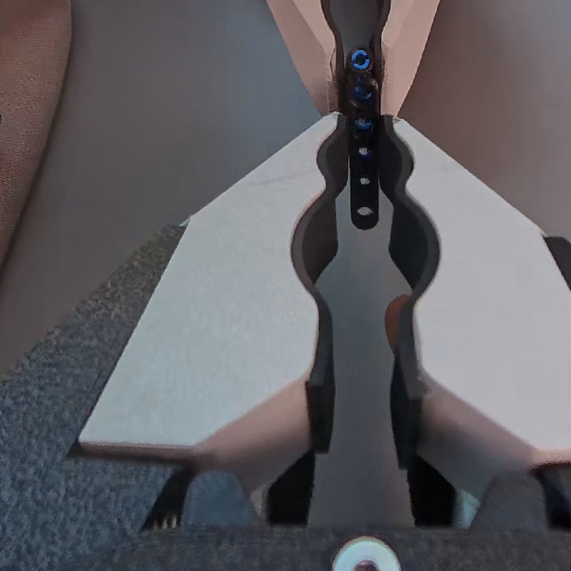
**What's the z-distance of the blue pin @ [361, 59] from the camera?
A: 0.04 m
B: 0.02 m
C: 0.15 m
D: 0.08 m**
C

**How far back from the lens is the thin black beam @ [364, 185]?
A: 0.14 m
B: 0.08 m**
A

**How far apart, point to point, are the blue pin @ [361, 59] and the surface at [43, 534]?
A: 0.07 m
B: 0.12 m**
B

